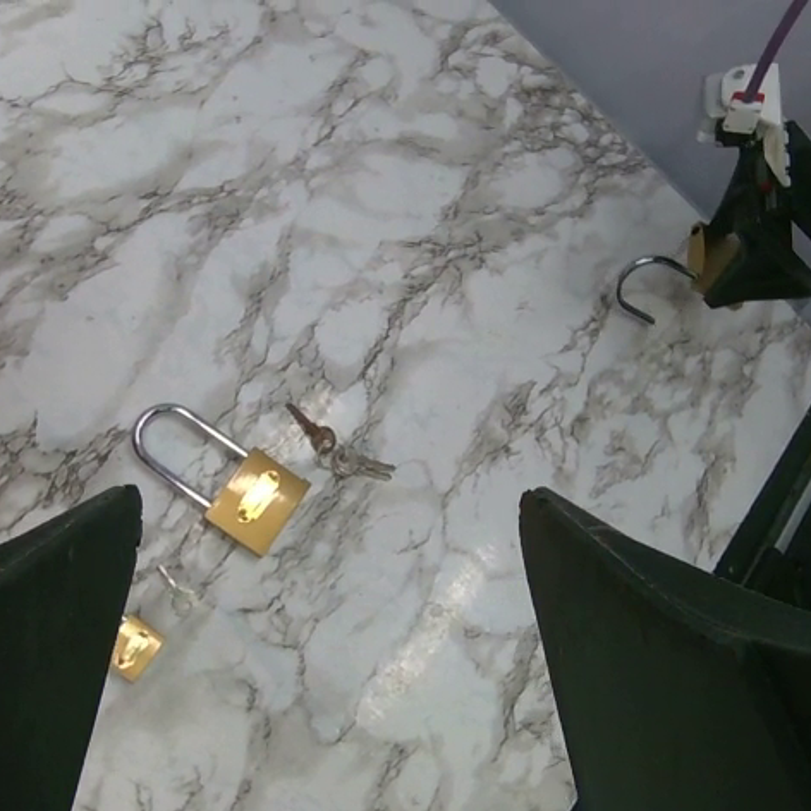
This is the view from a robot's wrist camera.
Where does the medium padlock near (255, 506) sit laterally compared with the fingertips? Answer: From here, 0.058 m to the left.
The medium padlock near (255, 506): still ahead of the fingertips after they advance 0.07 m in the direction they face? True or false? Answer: True.
